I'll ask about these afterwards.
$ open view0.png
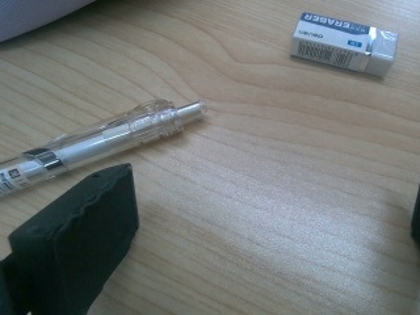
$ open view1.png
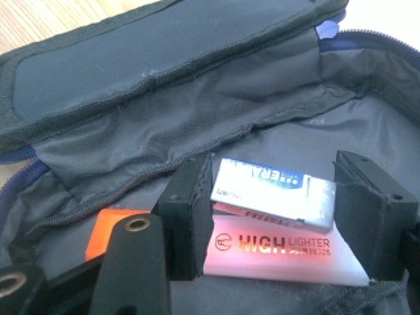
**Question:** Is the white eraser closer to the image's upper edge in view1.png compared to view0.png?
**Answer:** No

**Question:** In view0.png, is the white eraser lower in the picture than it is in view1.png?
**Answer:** No

